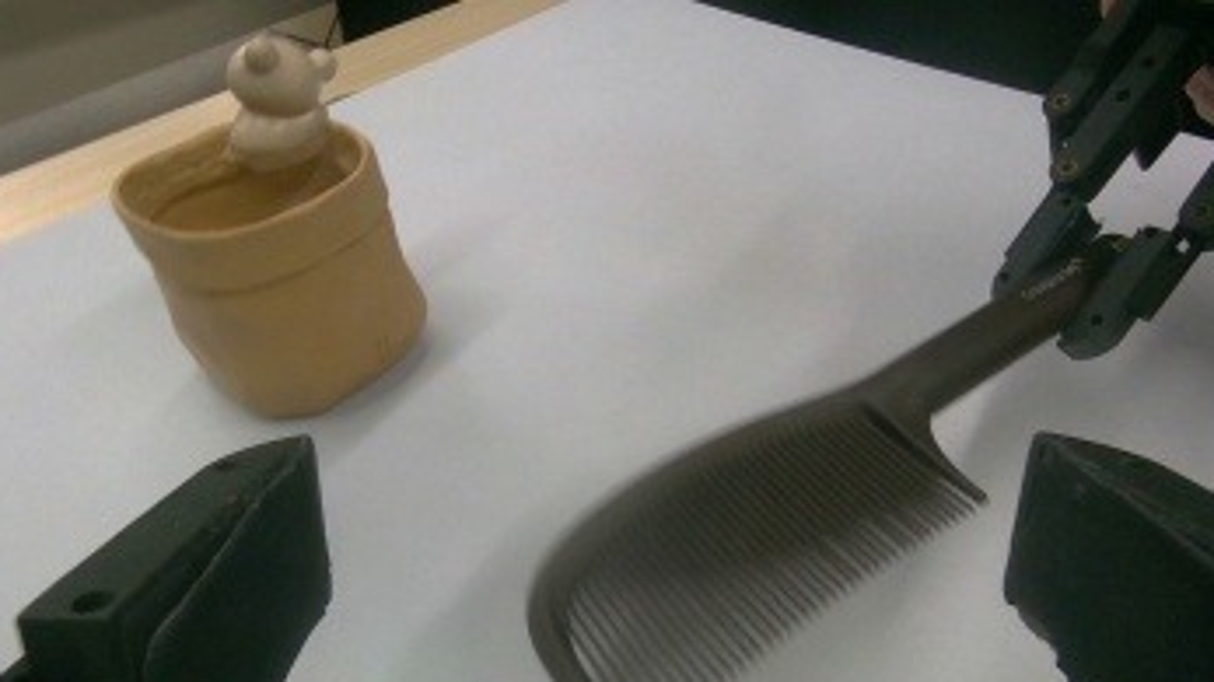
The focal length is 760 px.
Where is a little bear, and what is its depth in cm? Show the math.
Pixel: (278, 96)
Opposite edges: (236, 101), (320, 101)
Span in the image = 320 - 236 = 84 px
Physical span ~ 2.5 cm
Depth = focal length * physical span / span in the image = 760 * 2.5 / 84 = 22.6 cm
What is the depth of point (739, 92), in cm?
45.2
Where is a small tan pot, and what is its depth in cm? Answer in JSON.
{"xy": [278, 278], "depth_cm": 22.0}
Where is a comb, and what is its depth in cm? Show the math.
Pixel: (757, 526)
Opposite edges: (781, 415), (889, 561)
Span in the image = sqrt((889 - 781)**2 + (561 - 415)**2) = 182 px
Physical span ~ 4.3 cm
Depth = focal length * physical span / span in the image = 760 * 4.3 / 182 = 18.0 cm
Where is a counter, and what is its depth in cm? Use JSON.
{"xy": [631, 225], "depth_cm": 35.2}
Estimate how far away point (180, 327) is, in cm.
23.9
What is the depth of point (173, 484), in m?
0.242
